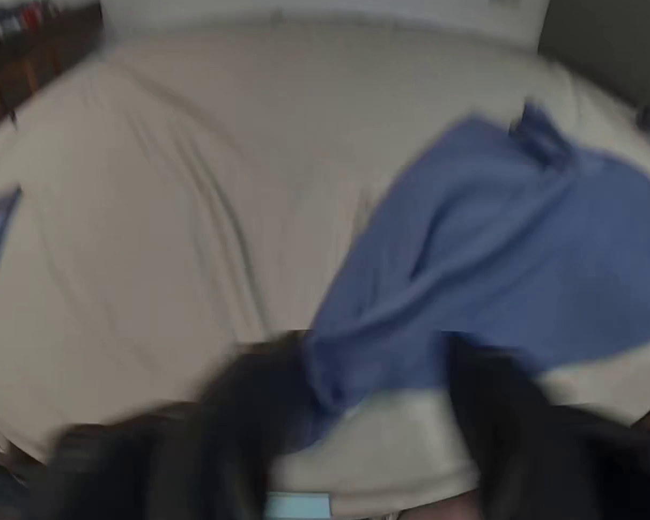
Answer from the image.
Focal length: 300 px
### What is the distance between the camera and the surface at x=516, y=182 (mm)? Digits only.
281

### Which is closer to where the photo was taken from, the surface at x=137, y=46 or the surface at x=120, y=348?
surface at x=120, y=348

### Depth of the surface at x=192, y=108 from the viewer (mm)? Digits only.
373

